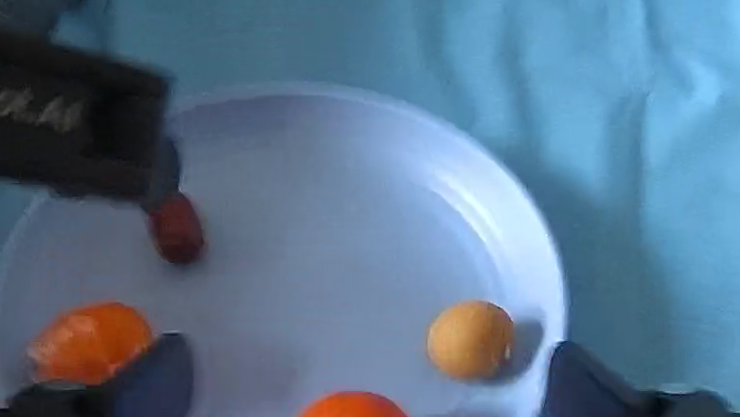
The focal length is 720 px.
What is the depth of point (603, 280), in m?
0.270
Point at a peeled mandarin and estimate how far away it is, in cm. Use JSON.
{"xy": [90, 341], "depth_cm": 21.2}
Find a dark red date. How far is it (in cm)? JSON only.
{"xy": [177, 235], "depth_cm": 25.9}
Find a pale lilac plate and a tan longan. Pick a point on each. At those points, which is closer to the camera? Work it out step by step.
Pale lilac plate: at (379, 163), depth: about 29.4 cm
Tan longan: at (471, 338), depth: about 22.4 cm
Compare the depths: 22.4 < 29.4
Closer to the camera: tan longan
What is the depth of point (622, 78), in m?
0.359
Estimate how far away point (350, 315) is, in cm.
25.2
